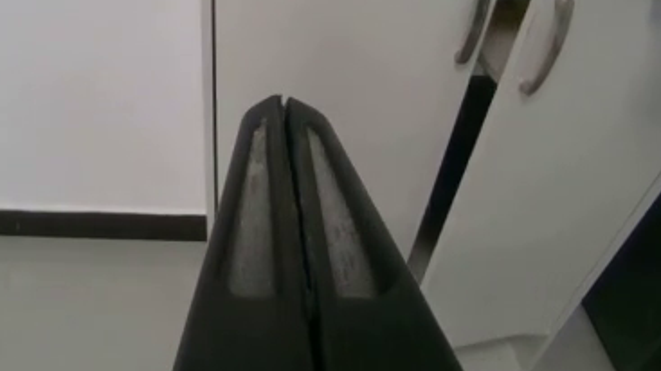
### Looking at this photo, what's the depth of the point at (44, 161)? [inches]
Its depth is about 41 in.

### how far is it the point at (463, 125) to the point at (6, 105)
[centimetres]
About 75 cm.

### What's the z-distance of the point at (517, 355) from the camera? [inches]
About 45 in from the camera.

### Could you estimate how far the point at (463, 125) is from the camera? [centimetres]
Roughly 72 cm from the viewpoint.

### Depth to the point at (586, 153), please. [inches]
I'd say 29 in.

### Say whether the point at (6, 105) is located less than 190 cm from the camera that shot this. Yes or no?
Yes

